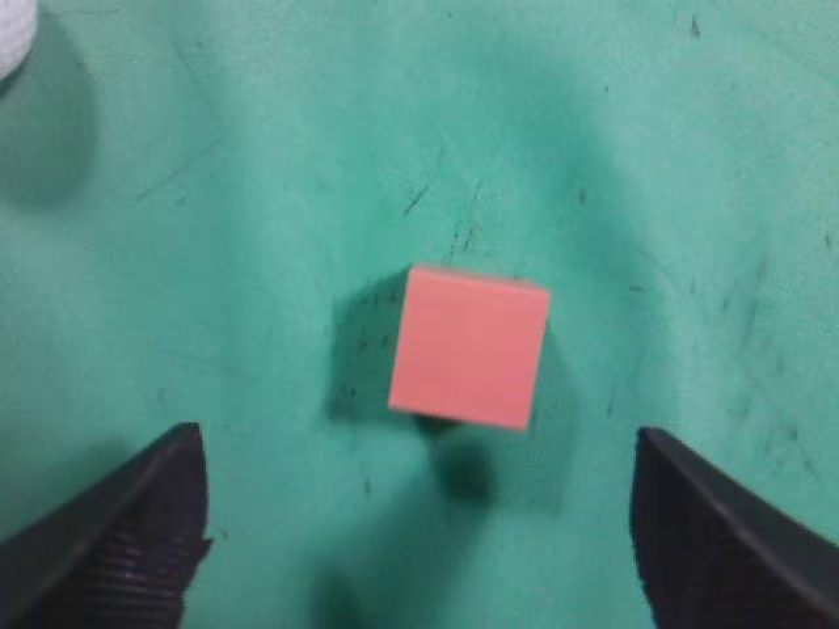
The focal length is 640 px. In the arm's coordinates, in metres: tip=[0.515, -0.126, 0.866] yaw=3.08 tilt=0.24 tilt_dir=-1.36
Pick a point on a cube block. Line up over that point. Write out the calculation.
Cube block: pixel (471, 343)
Where the gripper would land: (420, 390)
Offset right in the picture ≈ 0.011 m
Offset up in the picture ≈ 0.010 m
Picture right, in the arm's axes = (cos(yaw), sin(yaw)) = (cos(3.08), sin(3.08)) = (-0.998, 0.062)
Picture up, in the arm's axes = (-sin(yaw), cos(yaw)) = (-0.062, -0.998)
Move = offset right × picture right + offset up × picture up = 0.011 × (-0.998, 0.062) + 0.010 × (-0.062, -0.998) = (-0.012, -0.009) m
New position = tip + move = (0.515, -0.126) + (-0.012, -0.009) = (0.503, -0.135) m
Distance to move = √((-0.012)² + (-0.009)²) = 0.015 m
Lined up before the move (within 0.02 m)? 0.015 < 0.02, so yes
